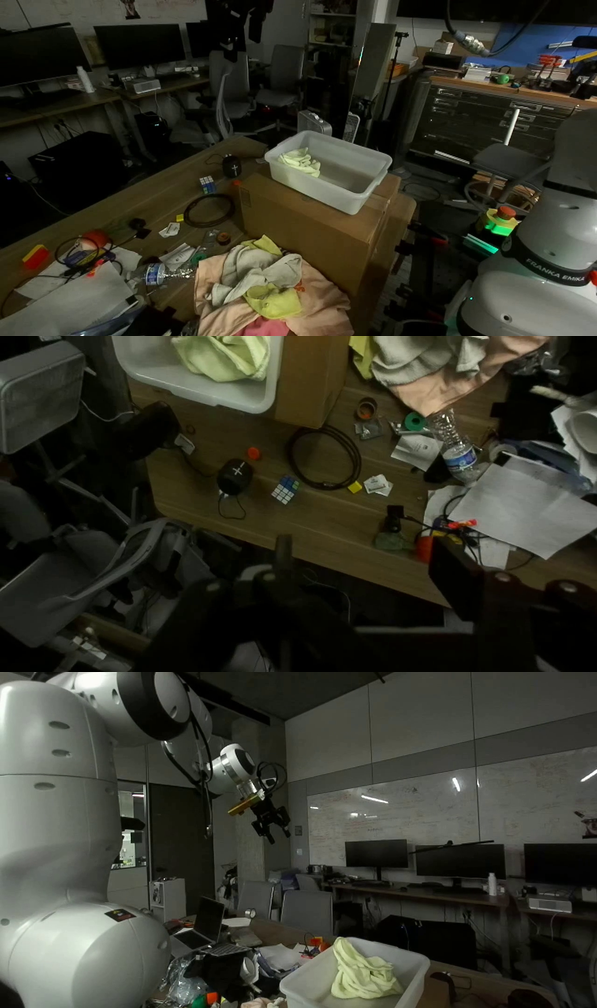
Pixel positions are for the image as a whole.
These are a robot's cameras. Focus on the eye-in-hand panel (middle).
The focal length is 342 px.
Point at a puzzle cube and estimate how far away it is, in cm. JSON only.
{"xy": [285, 489], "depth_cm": 103.3}
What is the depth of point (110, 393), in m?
2.021
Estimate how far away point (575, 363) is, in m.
0.654
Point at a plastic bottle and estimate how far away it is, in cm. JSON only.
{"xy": [459, 458], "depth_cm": 78.2}
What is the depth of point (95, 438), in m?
2.282
